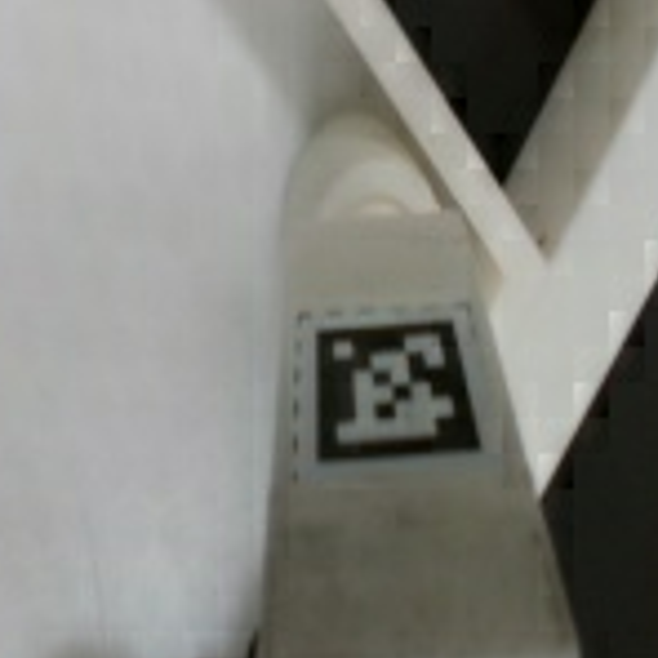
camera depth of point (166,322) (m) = 0.161
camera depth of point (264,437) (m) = 0.171
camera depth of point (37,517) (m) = 0.166
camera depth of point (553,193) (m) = 0.147
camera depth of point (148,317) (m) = 0.161
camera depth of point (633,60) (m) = 0.141
